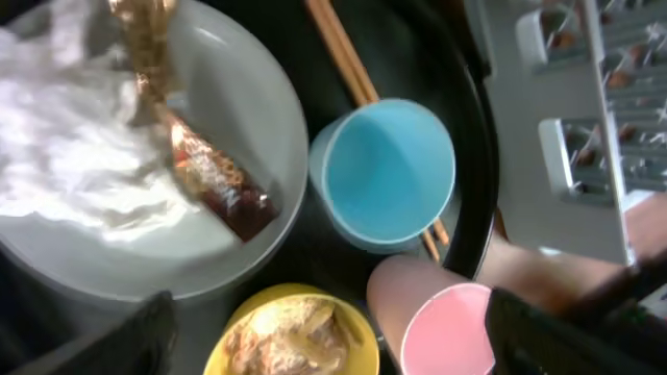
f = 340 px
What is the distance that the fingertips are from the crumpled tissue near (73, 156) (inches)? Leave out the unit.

7.7

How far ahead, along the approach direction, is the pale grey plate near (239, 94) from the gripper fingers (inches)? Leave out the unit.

6.5

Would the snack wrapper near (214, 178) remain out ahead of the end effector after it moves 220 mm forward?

No.

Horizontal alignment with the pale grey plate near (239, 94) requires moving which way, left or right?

left

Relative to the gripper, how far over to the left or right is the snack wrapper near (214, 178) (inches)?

left by 3.0

